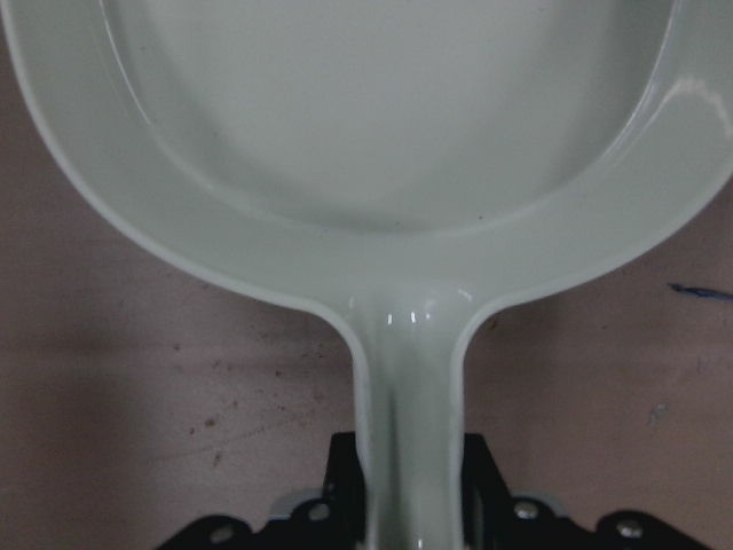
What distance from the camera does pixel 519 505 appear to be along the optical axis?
0.114m

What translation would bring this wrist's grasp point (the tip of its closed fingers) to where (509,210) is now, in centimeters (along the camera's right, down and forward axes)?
(4.0, -8.2, 3.7)

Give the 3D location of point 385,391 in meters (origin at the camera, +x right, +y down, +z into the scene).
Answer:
(0.005, 0.032, 0.149)

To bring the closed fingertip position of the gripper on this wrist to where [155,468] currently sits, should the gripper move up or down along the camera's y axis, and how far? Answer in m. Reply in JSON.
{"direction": "down", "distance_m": 0.037}

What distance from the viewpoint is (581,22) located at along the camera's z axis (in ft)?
0.626

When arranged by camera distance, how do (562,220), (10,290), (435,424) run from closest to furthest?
(435,424)
(562,220)
(10,290)

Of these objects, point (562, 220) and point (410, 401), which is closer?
point (410, 401)

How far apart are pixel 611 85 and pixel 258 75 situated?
0.424 ft

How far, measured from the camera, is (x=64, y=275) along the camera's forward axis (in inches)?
9.48

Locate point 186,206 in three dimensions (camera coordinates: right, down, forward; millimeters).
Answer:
(-60, -22, 175)

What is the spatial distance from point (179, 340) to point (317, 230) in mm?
99

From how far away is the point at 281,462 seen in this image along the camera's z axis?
0.852 ft

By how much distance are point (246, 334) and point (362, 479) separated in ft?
0.403

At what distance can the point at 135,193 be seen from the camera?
162mm

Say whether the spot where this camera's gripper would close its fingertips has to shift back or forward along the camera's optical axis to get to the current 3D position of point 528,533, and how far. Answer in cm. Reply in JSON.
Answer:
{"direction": "back", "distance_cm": 5.5}

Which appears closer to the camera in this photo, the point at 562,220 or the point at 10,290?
the point at 562,220

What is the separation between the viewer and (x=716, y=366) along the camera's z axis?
24.3 cm

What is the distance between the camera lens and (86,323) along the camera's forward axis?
0.806 feet

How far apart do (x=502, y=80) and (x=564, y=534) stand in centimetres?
15.2

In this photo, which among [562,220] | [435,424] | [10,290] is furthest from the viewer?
[10,290]

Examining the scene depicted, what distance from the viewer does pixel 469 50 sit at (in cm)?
19.3

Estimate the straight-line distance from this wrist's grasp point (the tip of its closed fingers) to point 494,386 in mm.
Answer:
100

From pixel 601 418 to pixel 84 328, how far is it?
0.245 m

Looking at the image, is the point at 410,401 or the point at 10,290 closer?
the point at 410,401

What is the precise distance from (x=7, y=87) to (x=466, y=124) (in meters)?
0.191

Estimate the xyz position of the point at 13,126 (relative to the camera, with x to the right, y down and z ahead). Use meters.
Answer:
(-0.152, -0.063, 0.226)

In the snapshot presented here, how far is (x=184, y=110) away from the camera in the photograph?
196 mm
